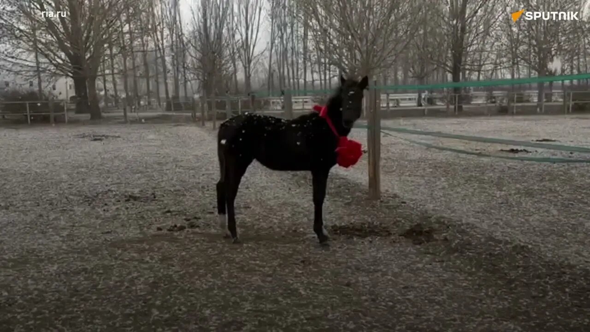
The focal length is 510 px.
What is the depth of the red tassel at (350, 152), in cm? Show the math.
Opposite edges: (346, 137), (346, 168)
Real size ~ 25.0 cm
Size in the image = 168 - 137 = 31 px
Depth = focal length * real size / size in the image = 510 * 25.0 / 31 = 411.3 cm
